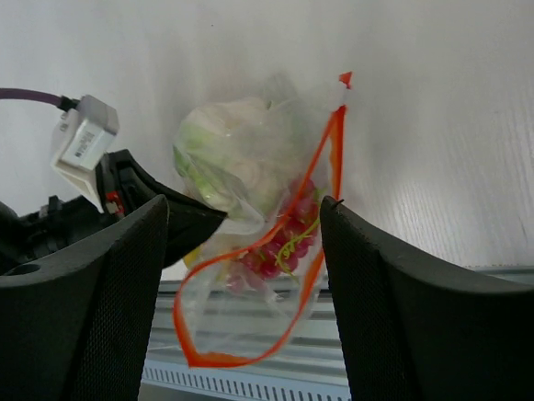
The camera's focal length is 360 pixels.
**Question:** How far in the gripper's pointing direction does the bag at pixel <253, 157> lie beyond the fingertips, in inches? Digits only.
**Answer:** 6.8

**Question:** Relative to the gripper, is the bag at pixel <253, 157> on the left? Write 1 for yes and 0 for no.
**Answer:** 0

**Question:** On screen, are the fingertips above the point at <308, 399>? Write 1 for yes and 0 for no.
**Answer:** 1

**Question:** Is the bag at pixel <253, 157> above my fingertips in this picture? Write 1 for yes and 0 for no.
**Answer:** 1

